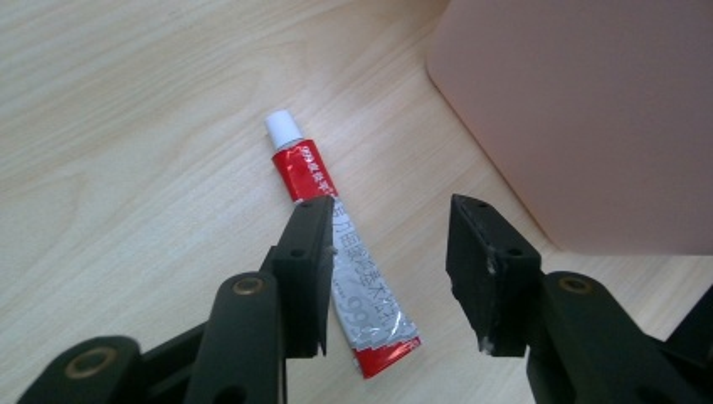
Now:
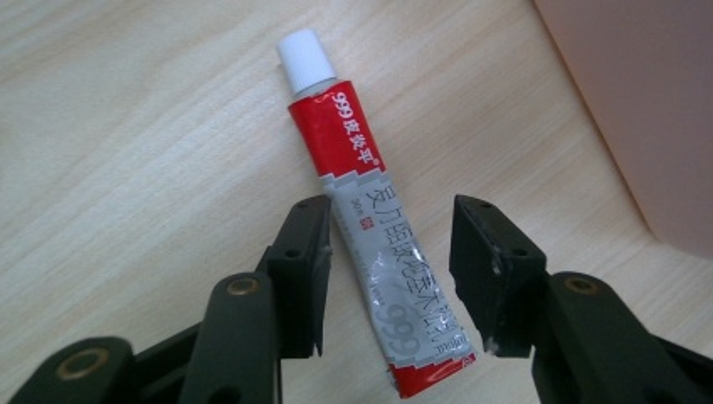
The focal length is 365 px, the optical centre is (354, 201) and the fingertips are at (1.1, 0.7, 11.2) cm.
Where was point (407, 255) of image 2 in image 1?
[358, 255]
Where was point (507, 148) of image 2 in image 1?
[431, 184]
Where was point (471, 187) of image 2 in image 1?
[408, 212]
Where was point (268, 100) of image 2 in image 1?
[259, 157]
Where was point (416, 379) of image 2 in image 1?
[374, 360]
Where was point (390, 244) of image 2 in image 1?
[345, 248]
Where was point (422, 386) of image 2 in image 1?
[381, 366]
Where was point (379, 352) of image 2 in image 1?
[343, 339]
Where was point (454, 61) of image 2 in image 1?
[387, 127]
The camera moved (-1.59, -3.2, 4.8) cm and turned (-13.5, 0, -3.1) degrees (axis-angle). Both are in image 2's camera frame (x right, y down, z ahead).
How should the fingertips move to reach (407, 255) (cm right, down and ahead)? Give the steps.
Match in image 1: (358, 255)
Lens distortion: small
With the camera's turn undone = (358, 255) rotated by (13.5, 0, 3.1) degrees = (357, 169)
Parallax in y = 169 - 255 = -86 px
Pixels from centre = 169 - 201 = -32 px
Depth = (focal length × move down - pixels from centre × move ahead) / parallax = (365 × (-3.2) - (-32) × 4.8) / (-86) = (-1168 - (-153.6)) / (-86) = -1014.4 / (-86) = 11.8 cm
Right of the camera = (x - centre x) × depth / focal length = (407 - 354) × 11.8 / 365 = 1.7 cm
Down from the camera = (y - centre y) × depth / focal length = (255 - 201) × 11.8 / 365 = 1.7 cm
From the fingertips = (right, down, depth) - fingertips = (1.7, 1.7, 11.8) - (1.1, 0.7, 11.2) = (0.6, 1.0, 0.6) cm
Between the fingers? maybe
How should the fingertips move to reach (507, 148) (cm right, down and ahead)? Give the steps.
Match in image 1: (431, 184)
Lens distortion: small
With the camera's turn undone = (431, 184) rotated by (13.5, 0, 3.1) degrees = (437, 100)
Parallax in x = 437 - 507 = -70 px
Pixels from centre = 437 - 354 = 83 px
Depth = (focal length × move right - pixels from centre × move ahead) / parallax = (365 × (-1.59) - 83 × 4.8) / (-70) = (-580.35 - 398.4) / (-70) = -978.75 / (-70) = 14.0 cm
Right of the camera = (x - centre x) × depth / focal length = (507 - 354) × 14.0 / 365 = 5.9 cm
Down from the camera = (y - centre y) × depth / focal length = (148 - 201) × 14.0 / 365 = -2.0 cm
From the fingertips = (right, down, depth) - fingertips = (5.9, -2.0, 14.0) - (1.1, 0.7, 11.2) = (4.8, -2.7, 2.8) cm
Between the fingers? no
